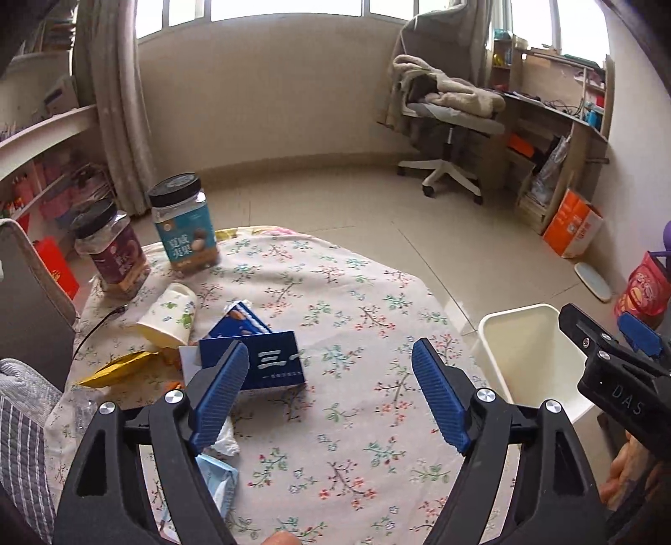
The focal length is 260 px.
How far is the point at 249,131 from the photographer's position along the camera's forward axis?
4.297 ft

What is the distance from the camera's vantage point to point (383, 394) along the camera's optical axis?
27.2cm

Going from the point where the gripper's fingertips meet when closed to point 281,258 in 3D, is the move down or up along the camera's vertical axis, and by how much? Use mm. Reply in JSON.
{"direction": "up", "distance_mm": 68}

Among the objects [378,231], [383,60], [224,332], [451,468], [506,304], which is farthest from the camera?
[383,60]

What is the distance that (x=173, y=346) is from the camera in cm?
28.2

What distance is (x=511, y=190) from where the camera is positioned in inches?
59.03

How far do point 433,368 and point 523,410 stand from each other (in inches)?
1.59

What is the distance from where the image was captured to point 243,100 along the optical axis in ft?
3.828

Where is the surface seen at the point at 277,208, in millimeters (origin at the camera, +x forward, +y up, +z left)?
(1175, 326, 248)

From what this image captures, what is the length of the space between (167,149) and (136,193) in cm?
33.8

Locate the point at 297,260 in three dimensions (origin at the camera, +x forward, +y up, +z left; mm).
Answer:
(451, 29, 57)

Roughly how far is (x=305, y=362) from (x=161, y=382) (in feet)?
0.646

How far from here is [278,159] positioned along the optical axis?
1.480 meters

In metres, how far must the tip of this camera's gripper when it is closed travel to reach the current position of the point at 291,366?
0.138

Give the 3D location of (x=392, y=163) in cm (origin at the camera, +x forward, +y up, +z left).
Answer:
(165.9, 80.6, -43.9)

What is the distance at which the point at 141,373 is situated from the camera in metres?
0.269

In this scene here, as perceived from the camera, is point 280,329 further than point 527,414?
Yes

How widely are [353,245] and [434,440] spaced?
78.8 cm

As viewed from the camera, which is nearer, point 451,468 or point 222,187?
point 451,468

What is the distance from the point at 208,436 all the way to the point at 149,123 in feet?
5.457

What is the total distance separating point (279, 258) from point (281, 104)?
1.279 metres

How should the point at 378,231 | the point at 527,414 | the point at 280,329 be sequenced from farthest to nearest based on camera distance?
the point at 378,231 → the point at 280,329 → the point at 527,414

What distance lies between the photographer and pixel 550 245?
101.4 cm

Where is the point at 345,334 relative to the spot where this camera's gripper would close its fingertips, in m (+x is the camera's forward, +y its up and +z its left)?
(0.206, -0.040, -0.020)

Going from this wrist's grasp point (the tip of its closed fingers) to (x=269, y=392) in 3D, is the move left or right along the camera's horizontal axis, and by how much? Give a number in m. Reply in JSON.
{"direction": "left", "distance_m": 0.070}

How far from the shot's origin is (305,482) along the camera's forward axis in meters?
0.197

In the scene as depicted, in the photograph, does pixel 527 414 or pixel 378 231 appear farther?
pixel 378 231
